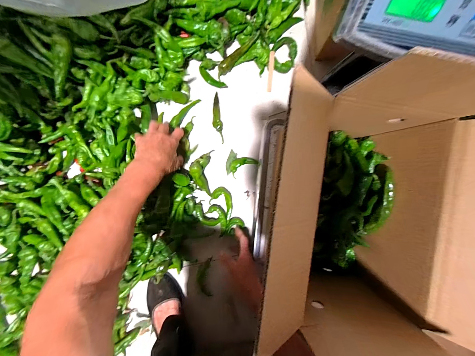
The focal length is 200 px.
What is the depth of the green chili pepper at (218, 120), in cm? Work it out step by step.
Edges: (215, 92), (223, 143)
Actual size ≈ 13.0 cm
Size in the image = √((223 − 215)² + (143 − 92)²) = 52 px
Depth = focal length × actual size / size in the image = 200 × 13.0 / 52 = 50.0 cm
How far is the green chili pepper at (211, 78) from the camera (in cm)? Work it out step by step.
Edges: (202, 61), (223, 88)
Actual size ≈ 8.4 cm
Size in the image = √((223 − 202)² + (88 − 61)²) = 34 px
Depth = focal length × actual size / size in the image = 200 × 8.4 / 34 = 49.4 cm
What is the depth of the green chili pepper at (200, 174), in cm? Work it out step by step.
Edges: (210, 151), (210, 195)
Actual size ≈ 11.0 cm
Size in the image = 195 − 151 = 44 px
Depth = focal length × actual size / size in the image = 200 × 11.0 / 44 = 50.0 cm
